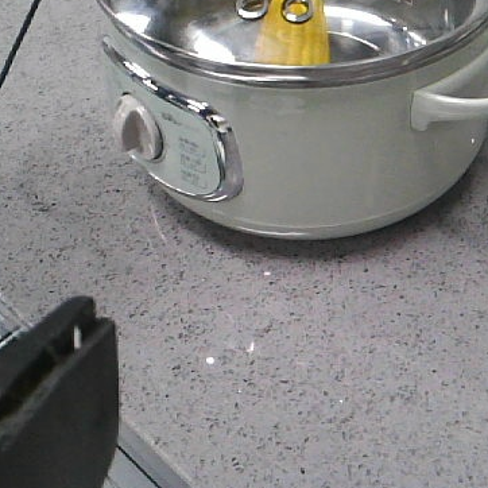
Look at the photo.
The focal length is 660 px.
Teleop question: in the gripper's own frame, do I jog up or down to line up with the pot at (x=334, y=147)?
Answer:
down
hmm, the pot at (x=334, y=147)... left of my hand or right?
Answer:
right
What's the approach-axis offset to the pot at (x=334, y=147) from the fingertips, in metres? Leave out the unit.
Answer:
0.220
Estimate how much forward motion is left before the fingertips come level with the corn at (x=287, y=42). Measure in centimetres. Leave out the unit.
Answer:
27.7
